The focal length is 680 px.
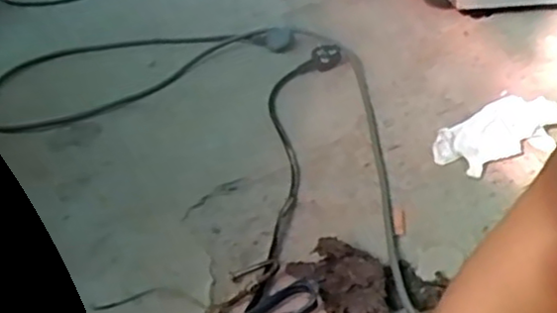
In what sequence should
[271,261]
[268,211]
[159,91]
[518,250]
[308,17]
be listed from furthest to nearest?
[308,17] → [159,91] → [268,211] → [271,261] → [518,250]

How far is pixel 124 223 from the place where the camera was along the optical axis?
70.7 centimetres

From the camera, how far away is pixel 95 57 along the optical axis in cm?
96.3

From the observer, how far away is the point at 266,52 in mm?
901

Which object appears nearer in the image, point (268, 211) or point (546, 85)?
point (268, 211)

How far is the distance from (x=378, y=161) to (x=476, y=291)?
457mm

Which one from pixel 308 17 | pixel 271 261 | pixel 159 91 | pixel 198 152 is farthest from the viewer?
pixel 308 17

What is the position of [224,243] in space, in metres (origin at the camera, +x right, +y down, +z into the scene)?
(-0.053, 0.085, 0.663)

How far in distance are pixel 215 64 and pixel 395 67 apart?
0.23m

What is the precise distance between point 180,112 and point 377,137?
243mm

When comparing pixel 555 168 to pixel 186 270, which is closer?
pixel 555 168

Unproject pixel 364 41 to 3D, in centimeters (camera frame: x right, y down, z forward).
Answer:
(11.5, -15.5, 91.1)

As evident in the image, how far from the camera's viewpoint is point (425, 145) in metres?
0.74

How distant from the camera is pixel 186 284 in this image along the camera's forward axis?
24.62 inches

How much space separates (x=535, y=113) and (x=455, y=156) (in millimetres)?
97

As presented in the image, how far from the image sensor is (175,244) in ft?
2.19

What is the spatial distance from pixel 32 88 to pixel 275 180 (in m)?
0.39

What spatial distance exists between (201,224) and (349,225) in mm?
149

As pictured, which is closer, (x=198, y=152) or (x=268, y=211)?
(x=268, y=211)

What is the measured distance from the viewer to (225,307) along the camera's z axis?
59.3 centimetres

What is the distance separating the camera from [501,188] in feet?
2.23

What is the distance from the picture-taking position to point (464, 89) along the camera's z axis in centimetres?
80.4

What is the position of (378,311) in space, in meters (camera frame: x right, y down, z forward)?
(0.082, 0.128, 0.560)
